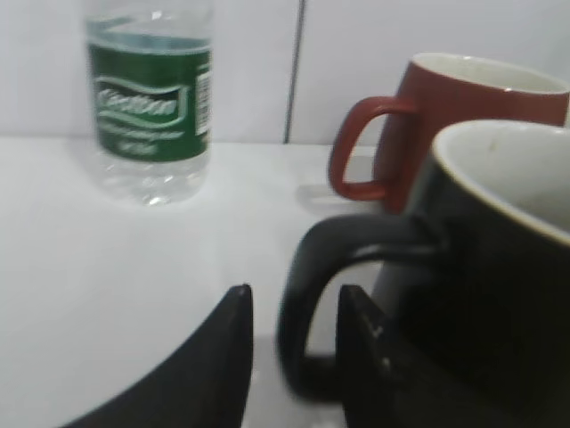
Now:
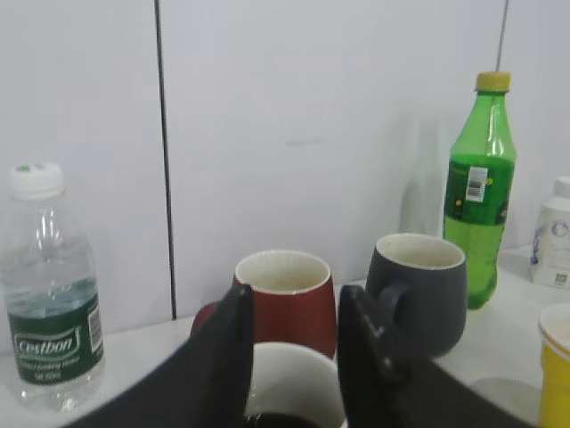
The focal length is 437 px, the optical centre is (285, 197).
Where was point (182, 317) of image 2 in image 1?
[297, 143]
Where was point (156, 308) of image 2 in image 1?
[266, 123]
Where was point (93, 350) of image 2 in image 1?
[198, 133]
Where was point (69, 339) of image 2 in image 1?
[172, 100]
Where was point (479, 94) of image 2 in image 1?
out of view
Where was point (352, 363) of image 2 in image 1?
on the gripper
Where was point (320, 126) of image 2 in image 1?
out of view
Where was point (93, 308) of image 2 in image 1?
[204, 71]
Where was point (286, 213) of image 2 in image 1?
[459, 27]
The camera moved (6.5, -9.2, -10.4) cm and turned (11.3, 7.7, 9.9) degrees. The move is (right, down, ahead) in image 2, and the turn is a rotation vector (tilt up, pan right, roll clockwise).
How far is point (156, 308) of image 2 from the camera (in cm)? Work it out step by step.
In image 1: (266, 123)
Lens distortion: small
Corrected for the turn = (266, 123) rotated by (-11.3, -7.7, -9.9) degrees = (202, 219)
Parallax in y = 219 - 308 = -89 px
Pixels from centre = 219 - 197 = 22 px
Depth = (focal length * move down - pixels from centre * move ahead) / parallax = (437 * (-9.2) - 22 * (-10.4)) / (-89) = (-4020.4 - (-228.8)) / (-89) = -3791.6 / (-89) = 42.6 cm
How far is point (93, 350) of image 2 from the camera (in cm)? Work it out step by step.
In image 1: (198, 133)
Lens distortion: small
Corrected for the turn = (198, 133) rotated by (-11.3, -7.7, -9.9) degrees = (133, 240)
Parallax in y = 240 - 350 = -110 px
Pixels from centre = 240 - 197 = 43 px
Depth = (focal length * move down - pixels from centre * move ahead) / parallax = (437 * (-9.2) - 43 * (-10.4)) / (-110) = (-4020.4 - (-447.2)) / (-110) = -3573.2 / (-110) = 32.5 cm
